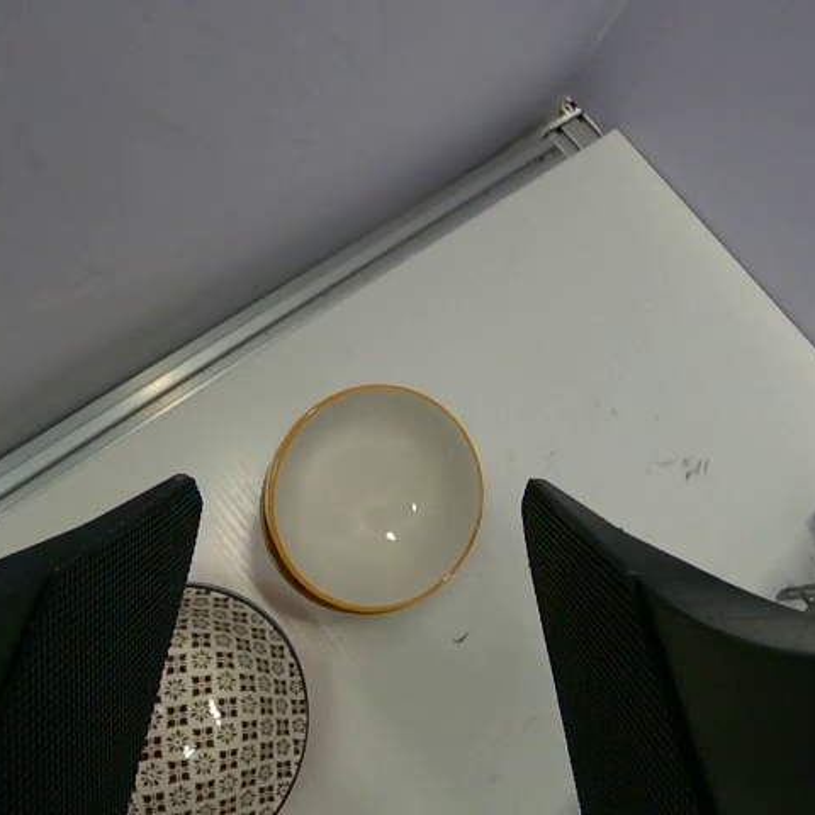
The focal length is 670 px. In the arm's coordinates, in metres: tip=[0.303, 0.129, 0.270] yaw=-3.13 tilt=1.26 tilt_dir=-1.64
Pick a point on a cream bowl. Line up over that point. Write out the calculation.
Cream bowl: at (413, 445)
Spot straight below the gripper: (262, 596)
Error right in the picture ≈ 0.069 m
Error up in the picture ≈ 0.075 m
Picture right, in the arm's axes = (cos(yaw), sin(yaw)) = (cos(-3.13), sin(-3.13)) = (-1.000, -0.012)
Picture up, in the arm's axes = (-sin(yaw), cos(yaw)) = (0.012, -1.000)
Move = error right · picture right + error up · picture up = 0.069 · (-1.000, -0.012) + 0.075 · (0.012, -1.000) = (-0.068, -0.076) m
Goal = tip + move = (0.303, 0.129) + (-0.068, -0.076) = (0.235, 0.053) m
Distance to move = √((-0.068)² + (-0.076)²) = 0.102 m
Lined up already (within 0.02 m)? 0.102 ≥ 0.02, so no
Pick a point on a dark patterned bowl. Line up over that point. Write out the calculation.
Dark patterned bowl: at (226, 705)
Spot straight below the gripper: (262, 596)
Error right in the picture ≈ -0.017 m
Error up in the picture ≈ -0.056 m
Picture right, in the arm's axes = (cos(yaw), sin(yaw)) = (cos(-3.13), sin(-3.13)) = (-1.000, -0.012)
Picture up, in the arm's axes = (-sin(yaw), cos(yaw)) = (0.012, -1.000)
Move = error right · picture right + error up · picture up = -0.017 · (-1.000, -0.012) + (-0.056) · (0.012, -1.000) = (0.016, 0.056) m
Goal = tip + move = (0.303, 0.129) + (0.016, 0.056) = (0.319, 0.185) m
Distance to move = √(0.016² + 0.056²) = 0.058 m
Lined up already (within 0.02 m)? 0.058 ≥ 0.02, so no
